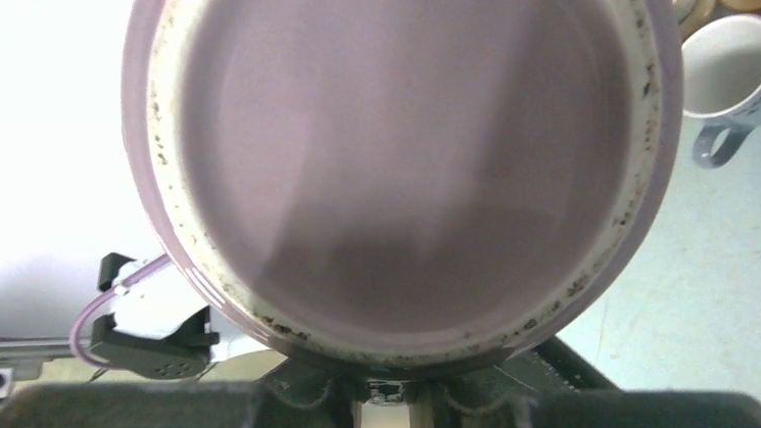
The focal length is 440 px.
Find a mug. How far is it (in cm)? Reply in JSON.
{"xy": [742, 68], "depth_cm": 30.4}
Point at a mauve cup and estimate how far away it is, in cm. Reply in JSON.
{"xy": [402, 155], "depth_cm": 7.8}
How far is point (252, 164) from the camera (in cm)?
7.7
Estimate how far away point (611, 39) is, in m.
0.074
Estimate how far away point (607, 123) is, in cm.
7.9
